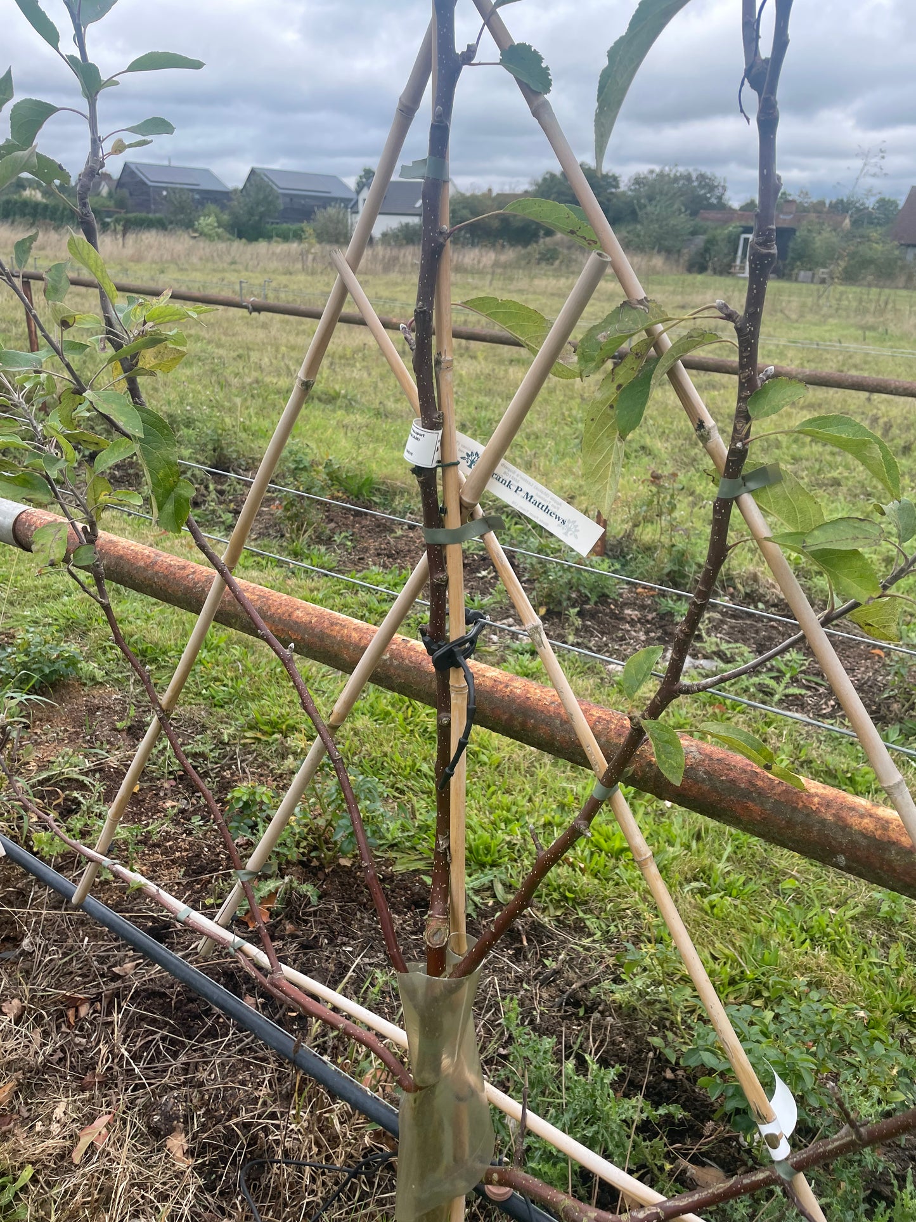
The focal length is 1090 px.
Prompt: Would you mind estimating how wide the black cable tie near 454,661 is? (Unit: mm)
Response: Approx. 27 mm

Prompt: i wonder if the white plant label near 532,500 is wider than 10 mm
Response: Yes

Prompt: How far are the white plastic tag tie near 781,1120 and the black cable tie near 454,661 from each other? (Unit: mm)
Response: Approx. 363 mm

